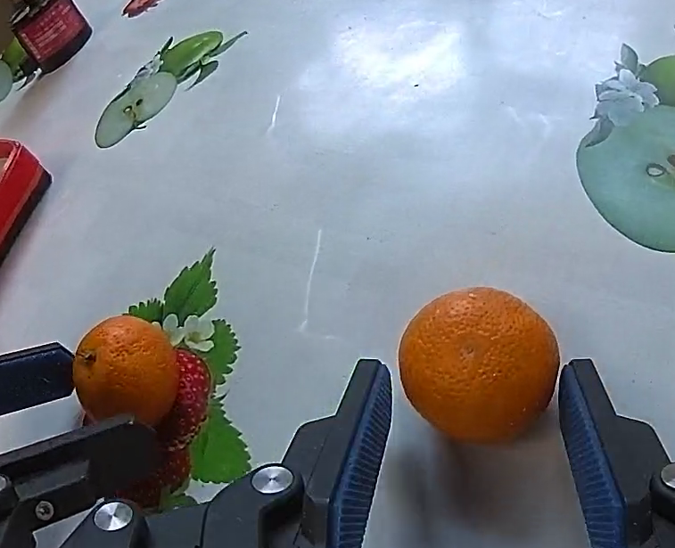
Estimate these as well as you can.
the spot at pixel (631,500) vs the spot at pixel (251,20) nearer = The spot at pixel (631,500)
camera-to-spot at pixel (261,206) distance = 19.8 centimetres
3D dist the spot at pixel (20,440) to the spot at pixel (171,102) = 17.8 centimetres
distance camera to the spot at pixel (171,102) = 27.0 centimetres
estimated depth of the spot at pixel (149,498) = 15.4 centimetres
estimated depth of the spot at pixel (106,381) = 14.8 centimetres
